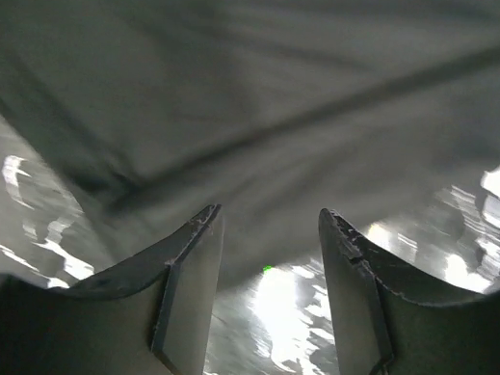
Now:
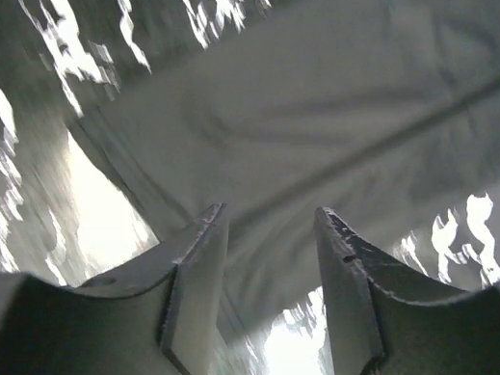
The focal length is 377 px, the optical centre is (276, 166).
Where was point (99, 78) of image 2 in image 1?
out of view
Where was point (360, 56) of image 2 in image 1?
out of view
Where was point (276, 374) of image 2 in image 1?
[286, 334]
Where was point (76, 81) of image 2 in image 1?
out of view
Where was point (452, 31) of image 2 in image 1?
out of view
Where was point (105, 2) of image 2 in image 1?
out of view
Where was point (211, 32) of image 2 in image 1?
out of view
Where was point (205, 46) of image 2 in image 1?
out of view
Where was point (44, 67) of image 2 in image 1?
out of view
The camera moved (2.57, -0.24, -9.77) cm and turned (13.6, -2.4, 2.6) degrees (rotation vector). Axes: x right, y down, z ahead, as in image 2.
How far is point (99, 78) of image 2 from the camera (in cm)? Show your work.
Same point in image 1: out of view, so can't triangulate
Depth ≈ 24.9 cm
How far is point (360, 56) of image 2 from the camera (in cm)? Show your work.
Same point in image 1: out of view, so can't triangulate
Depth ≈ 28.7 cm
